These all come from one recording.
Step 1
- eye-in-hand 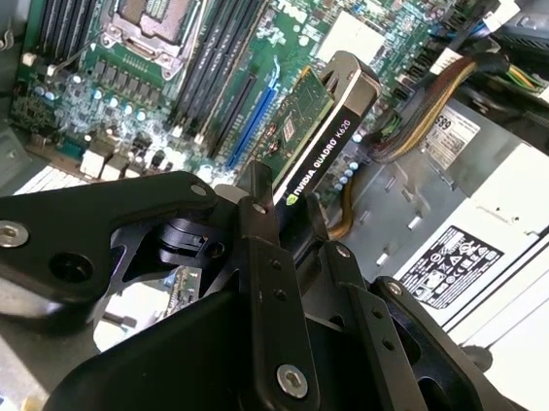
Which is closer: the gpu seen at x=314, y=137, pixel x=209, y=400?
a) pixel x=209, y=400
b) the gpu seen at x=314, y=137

a) pixel x=209, y=400

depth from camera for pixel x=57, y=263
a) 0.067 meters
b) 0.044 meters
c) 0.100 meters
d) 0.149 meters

a) 0.067 meters

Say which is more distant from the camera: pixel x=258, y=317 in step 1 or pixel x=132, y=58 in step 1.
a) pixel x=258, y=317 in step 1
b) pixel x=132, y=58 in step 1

b) pixel x=132, y=58 in step 1

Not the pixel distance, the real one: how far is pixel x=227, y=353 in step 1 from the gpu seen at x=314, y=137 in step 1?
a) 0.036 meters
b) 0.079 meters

b) 0.079 meters

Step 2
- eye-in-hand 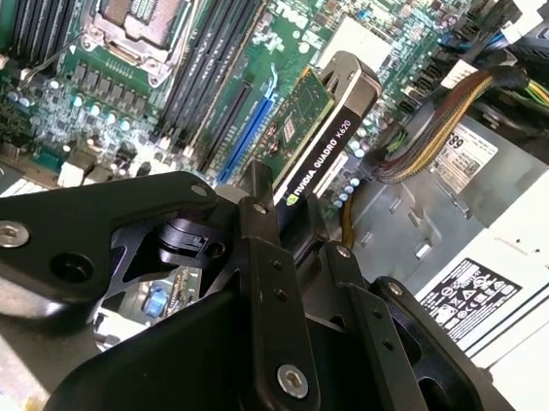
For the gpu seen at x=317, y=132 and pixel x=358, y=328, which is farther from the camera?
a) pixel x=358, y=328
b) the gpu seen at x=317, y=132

b) the gpu seen at x=317, y=132

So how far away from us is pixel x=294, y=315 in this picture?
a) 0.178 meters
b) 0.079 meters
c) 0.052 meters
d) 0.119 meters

b) 0.079 meters

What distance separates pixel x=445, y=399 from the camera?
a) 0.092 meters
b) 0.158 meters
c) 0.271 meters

a) 0.092 meters

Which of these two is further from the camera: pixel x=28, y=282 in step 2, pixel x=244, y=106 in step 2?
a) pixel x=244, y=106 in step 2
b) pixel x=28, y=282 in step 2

a) pixel x=244, y=106 in step 2

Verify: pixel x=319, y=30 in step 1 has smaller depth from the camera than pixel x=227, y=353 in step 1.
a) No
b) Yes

a) No

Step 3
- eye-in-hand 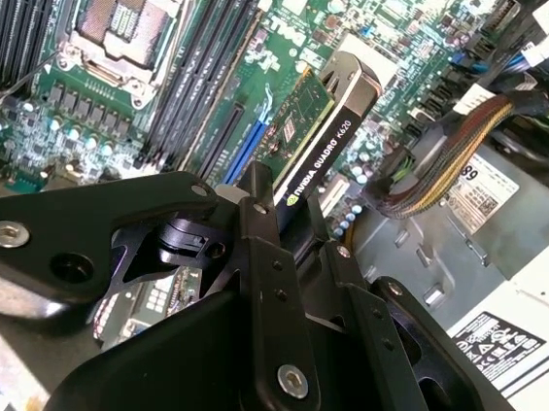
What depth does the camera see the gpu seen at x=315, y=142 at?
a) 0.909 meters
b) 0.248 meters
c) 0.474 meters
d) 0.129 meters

d) 0.129 meters

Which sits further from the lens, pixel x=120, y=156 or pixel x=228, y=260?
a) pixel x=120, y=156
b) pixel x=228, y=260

a) pixel x=120, y=156

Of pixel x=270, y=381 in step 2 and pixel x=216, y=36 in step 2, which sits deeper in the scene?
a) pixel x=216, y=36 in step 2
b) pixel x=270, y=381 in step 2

a) pixel x=216, y=36 in step 2

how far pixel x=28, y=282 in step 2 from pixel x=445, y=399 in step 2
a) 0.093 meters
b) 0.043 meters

a) 0.093 meters

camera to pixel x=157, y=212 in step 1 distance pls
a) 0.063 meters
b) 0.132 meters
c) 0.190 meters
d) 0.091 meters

d) 0.091 meters

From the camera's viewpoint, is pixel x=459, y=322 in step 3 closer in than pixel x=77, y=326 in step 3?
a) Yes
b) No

b) No

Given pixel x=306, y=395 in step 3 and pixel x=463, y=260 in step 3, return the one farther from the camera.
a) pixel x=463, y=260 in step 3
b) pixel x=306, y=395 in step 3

a) pixel x=463, y=260 in step 3

